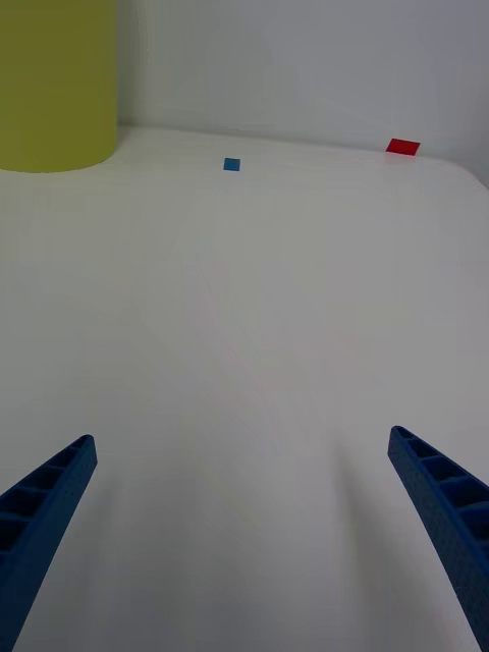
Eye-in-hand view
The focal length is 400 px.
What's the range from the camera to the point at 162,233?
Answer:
35.0 centimetres
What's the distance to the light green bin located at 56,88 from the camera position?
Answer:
37.7 centimetres
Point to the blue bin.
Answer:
I can't find the blue bin in this picture.
